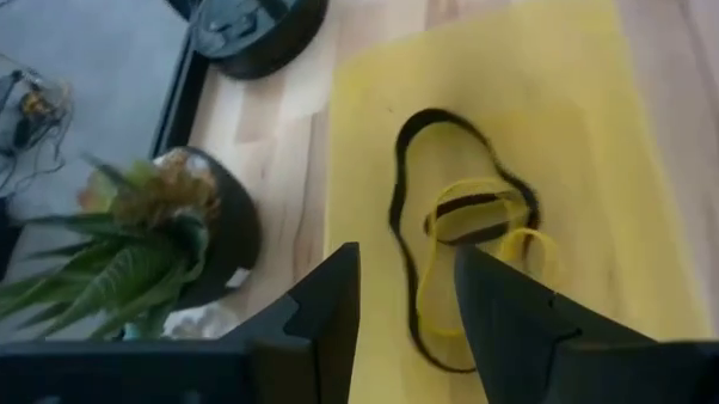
If I wanted my jaws lined up with the small potted plant seen at (167, 224), how far would I slide sideways in millimetres?
Answer:
Something like 109 mm left.
how far ahead along the gripper direction is the small potted plant seen at (167, 224)
[millimetres]
Answer:
72 mm in the pointing direction.
